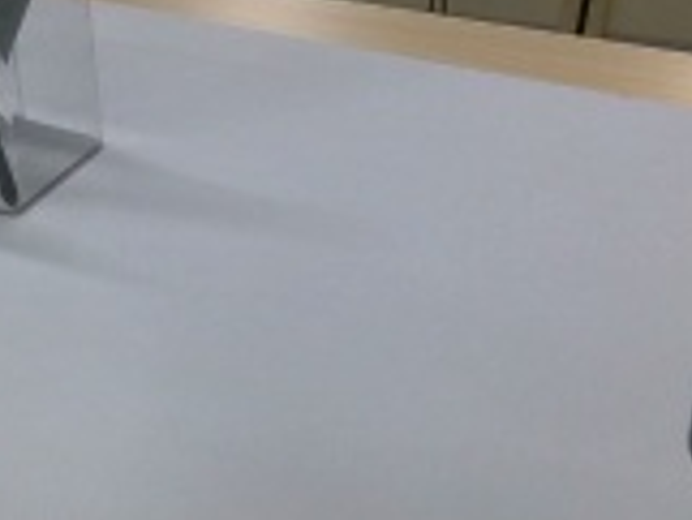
Between the spot at (238, 466) and the spot at (6, 58), the nearer to the camera turns out to be the spot at (238, 466).
The estimated depth of the spot at (578, 66) from the camera is 463 mm.
Depth comparison of the spot at (608, 234) and the spot at (49, 397): the farther is the spot at (608, 234).
Comparing the spot at (681, 208) and the spot at (376, 45), the more distant object is the spot at (376, 45).
The distance separating the spot at (238, 466) and the spot at (49, 397) is roughly 55 mm.
